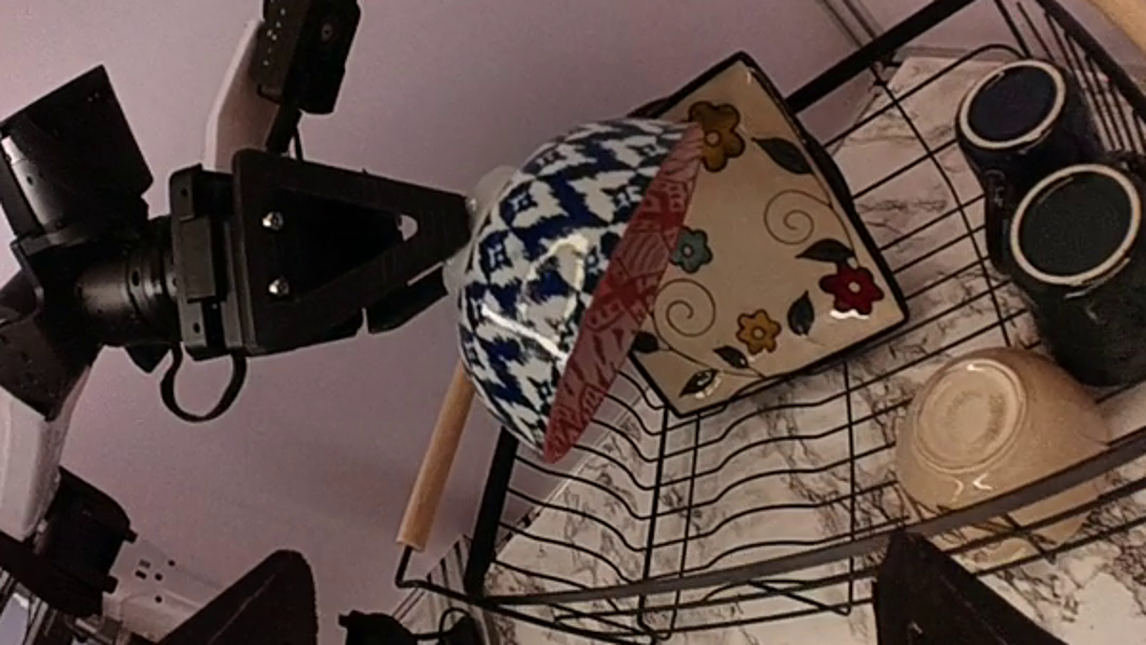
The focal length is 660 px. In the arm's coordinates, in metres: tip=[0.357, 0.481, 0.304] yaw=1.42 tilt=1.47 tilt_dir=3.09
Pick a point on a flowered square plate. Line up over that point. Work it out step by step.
Flowered square plate: at (777, 283)
Spot straight below the gripper: below the picture
Error right in the picture ≈ -0.021 m
Error up in the picture ≈ 0.314 m
Picture right, in the arm's axes = (cos(yaw), sin(yaw)) = (cos(1.42), sin(1.42)) = (0.150, 0.989)
Picture up, in the arm's axes = (-sin(yaw), cos(yaw)) = (-0.989, 0.150)
Move = error right * picture right + error up * picture up = -0.021 * (0.150, 0.989) + 0.314 * (-0.989, 0.150) = (-0.314, 0.026) m
Goal = tip + move = (0.357, 0.481) + (-0.314, 0.026) = (0.043, 0.507) m
Length of the move = sqrt((-0.314)^2 + 0.026^2) = 0.315 m
Lined up to begin with (within 0.02 m)? 0.315 >= 0.02, so no
